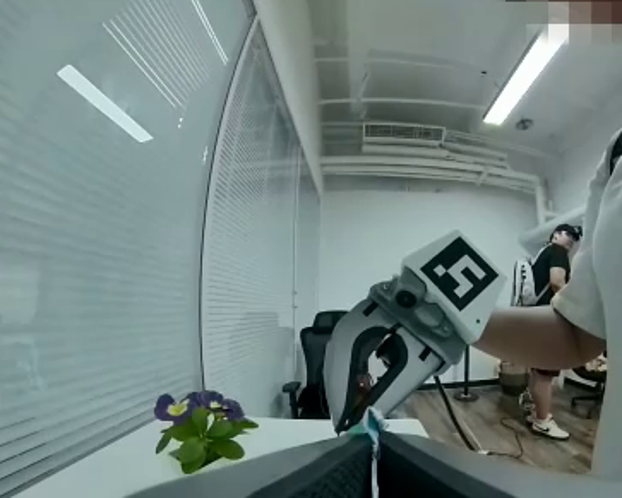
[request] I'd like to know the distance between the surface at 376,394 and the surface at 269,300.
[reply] Going straight from the surface at 376,394 to the surface at 269,300 covers 1219mm.
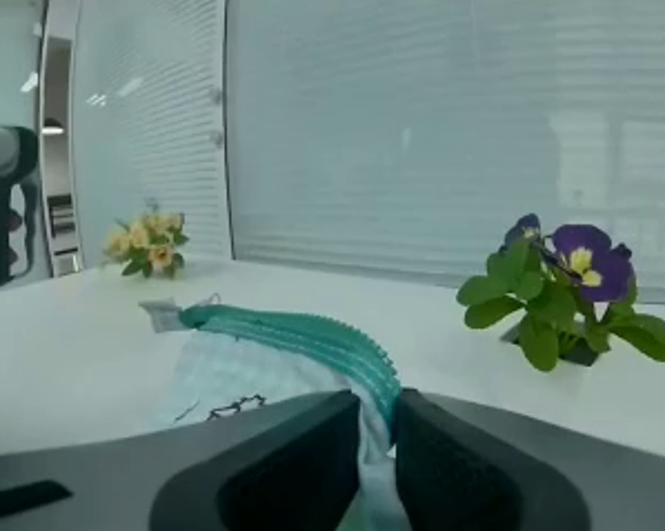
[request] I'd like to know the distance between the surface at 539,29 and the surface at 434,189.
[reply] Going straight from the surface at 539,29 to the surface at 434,189 covers 294mm.
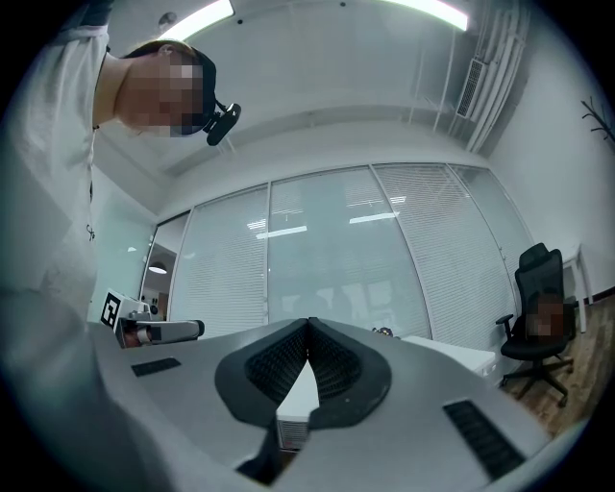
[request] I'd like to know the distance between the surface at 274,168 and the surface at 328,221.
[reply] Going straight from the surface at 274,168 to the surface at 328,221 covers 951mm.
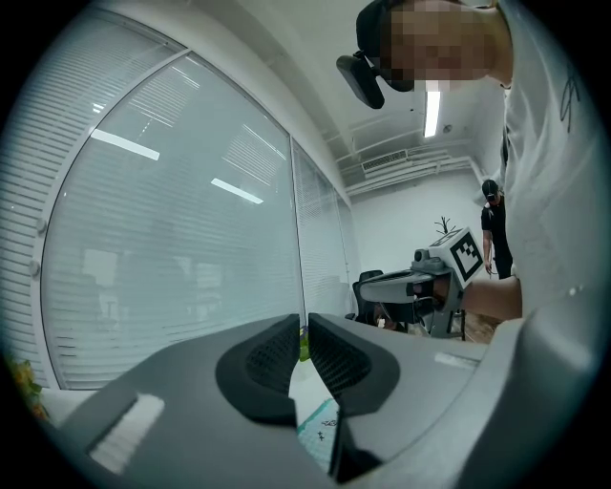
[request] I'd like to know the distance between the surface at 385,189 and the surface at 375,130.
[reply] Going straight from the surface at 385,189 to the surface at 375,130 covers 1241mm.
